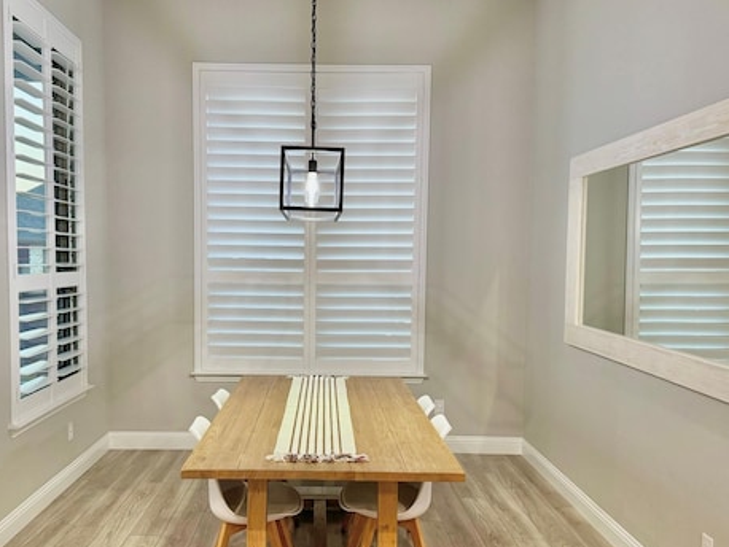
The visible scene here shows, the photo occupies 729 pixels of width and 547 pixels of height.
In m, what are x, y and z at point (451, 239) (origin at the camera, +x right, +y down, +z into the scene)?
(0.64, -0.25, 4.47)

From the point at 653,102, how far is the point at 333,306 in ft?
7.95

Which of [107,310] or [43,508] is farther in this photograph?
[107,310]

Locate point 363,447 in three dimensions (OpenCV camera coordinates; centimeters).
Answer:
(-1, 69, 228)

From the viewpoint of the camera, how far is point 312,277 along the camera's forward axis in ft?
14.4

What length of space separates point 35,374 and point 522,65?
3887mm

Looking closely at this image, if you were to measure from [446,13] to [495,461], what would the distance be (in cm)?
330

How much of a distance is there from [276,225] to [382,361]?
4.28 feet

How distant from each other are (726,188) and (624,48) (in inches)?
47.5

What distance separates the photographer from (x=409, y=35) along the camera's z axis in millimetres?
4426

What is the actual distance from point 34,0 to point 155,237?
1687 millimetres

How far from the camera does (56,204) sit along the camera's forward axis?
3.56 m

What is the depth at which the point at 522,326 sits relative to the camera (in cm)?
451

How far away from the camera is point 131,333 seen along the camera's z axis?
4.30 m

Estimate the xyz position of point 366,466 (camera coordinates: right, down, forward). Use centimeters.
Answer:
(1, 69, 206)

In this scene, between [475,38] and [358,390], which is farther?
[475,38]

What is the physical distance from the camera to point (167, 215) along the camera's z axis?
4.33 meters

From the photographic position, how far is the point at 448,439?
4.50m

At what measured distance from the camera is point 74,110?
148 inches

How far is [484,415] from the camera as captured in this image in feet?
14.8

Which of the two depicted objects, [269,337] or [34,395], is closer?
[34,395]
